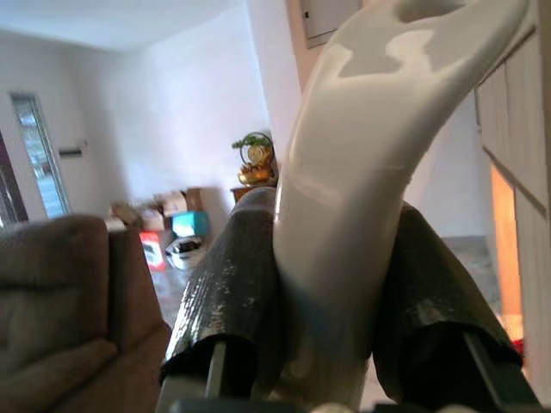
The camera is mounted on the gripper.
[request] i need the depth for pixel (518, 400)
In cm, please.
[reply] 9.8 centimeters
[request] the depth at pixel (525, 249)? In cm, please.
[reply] 102.2 centimeters
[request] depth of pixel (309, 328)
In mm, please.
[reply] 63 millimeters
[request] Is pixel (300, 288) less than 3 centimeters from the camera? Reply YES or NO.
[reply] NO
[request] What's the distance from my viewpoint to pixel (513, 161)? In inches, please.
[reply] 43.0 inches
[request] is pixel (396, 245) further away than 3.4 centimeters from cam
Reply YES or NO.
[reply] YES
